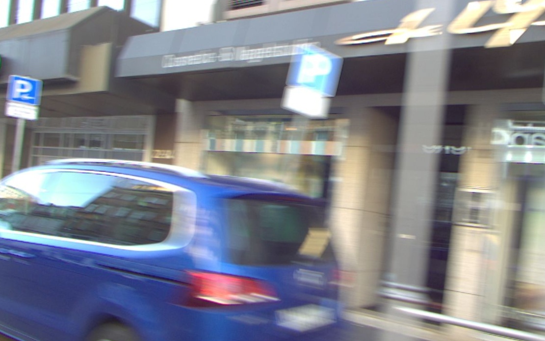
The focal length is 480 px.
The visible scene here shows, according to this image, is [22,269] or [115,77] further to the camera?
[115,77]

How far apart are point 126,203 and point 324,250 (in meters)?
1.45

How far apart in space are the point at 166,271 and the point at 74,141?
501 inches

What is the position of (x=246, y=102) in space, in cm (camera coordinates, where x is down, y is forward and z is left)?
(-108, 846, 41)

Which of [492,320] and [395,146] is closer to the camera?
[492,320]

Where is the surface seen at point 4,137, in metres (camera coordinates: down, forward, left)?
(-0.84, 15.42, 7.73)

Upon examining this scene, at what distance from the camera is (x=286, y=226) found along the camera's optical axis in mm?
3289

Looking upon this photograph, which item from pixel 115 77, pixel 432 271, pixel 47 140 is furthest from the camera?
pixel 47 140

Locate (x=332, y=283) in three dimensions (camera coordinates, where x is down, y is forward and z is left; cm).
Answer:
(82, 357, -45)

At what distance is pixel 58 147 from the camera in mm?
16764

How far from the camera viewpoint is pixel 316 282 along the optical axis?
344 cm

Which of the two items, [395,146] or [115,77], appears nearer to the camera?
[395,146]

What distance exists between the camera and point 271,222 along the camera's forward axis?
127 inches

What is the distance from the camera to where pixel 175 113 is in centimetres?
964

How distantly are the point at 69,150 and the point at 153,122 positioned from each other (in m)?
5.73

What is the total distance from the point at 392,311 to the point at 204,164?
4.19m

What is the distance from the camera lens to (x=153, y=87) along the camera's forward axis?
27.9ft

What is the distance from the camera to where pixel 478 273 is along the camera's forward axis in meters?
5.62

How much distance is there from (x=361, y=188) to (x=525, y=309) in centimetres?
268

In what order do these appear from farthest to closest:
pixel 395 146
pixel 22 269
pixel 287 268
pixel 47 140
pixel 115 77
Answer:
1. pixel 47 140
2. pixel 115 77
3. pixel 395 146
4. pixel 22 269
5. pixel 287 268

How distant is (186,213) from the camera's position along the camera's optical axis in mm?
3100

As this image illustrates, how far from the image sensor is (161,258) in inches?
121

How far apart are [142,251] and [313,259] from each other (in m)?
1.14
